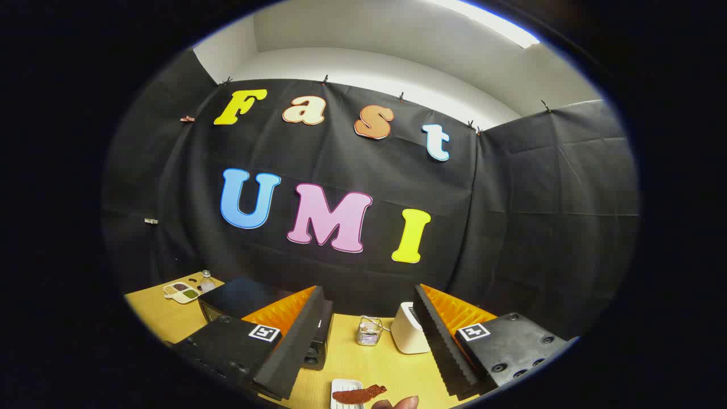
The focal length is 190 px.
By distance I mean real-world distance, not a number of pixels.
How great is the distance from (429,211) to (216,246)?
1108 mm

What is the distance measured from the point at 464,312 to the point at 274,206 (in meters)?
0.846

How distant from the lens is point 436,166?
896mm

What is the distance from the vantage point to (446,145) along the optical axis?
92.1 centimetres

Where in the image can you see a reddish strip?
(359, 394)

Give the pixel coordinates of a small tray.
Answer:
[180, 291]

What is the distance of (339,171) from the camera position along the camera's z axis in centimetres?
82.0

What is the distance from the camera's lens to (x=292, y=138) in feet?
2.621

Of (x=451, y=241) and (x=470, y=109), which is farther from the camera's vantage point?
(x=470, y=109)

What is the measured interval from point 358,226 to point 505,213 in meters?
0.747

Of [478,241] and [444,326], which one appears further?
[478,241]

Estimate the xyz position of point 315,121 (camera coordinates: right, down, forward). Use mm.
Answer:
(-274, -533, 819)

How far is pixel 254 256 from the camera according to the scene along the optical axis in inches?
29.00

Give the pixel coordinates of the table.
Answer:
(352, 363)

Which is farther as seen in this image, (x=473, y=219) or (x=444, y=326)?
(x=473, y=219)

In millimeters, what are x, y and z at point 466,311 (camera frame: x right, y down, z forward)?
(61, 72, 89)

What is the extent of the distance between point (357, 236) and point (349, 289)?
288 mm

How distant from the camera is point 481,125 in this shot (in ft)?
3.419

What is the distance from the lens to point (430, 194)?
87.3 centimetres

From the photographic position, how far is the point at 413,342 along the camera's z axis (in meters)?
0.382
